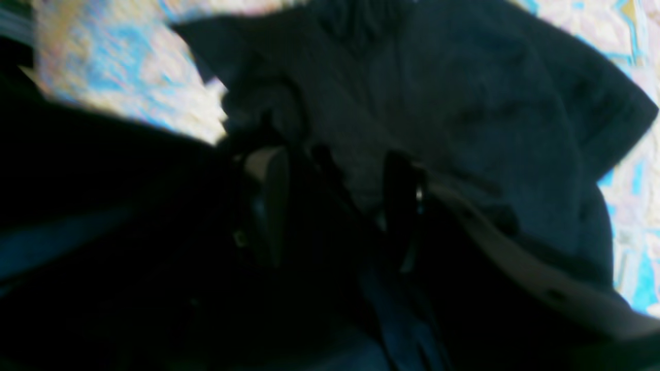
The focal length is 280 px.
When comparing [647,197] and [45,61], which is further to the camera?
[45,61]

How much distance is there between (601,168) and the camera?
0.478ft

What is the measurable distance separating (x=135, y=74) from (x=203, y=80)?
114mm

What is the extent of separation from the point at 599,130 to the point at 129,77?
1.451 ft

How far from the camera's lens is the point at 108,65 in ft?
1.18

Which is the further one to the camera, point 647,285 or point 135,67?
point 135,67

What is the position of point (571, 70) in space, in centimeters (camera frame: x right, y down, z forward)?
(13.2, -6.4, 15.4)

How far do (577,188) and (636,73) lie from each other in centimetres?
7.9

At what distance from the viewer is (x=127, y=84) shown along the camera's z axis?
1.112 feet

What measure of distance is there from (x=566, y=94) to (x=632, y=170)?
0.180 feet

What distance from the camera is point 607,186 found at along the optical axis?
0.15 m

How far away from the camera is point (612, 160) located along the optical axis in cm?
14.9

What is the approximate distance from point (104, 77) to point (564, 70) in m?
0.47

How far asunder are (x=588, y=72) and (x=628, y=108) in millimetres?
29

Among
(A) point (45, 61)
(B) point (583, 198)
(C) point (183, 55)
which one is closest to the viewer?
(B) point (583, 198)

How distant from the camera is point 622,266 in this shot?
14.7 cm

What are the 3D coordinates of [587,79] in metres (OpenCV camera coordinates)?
(0.140, -0.059, 0.152)

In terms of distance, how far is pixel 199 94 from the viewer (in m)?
0.29

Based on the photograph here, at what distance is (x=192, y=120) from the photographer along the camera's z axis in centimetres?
28.8

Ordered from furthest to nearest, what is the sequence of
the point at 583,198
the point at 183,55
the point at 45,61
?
the point at 45,61 > the point at 183,55 > the point at 583,198

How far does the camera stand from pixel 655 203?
0.474ft

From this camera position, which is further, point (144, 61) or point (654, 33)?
point (144, 61)

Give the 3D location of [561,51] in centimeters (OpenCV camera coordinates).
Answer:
(13.2, -7.7, 16.0)
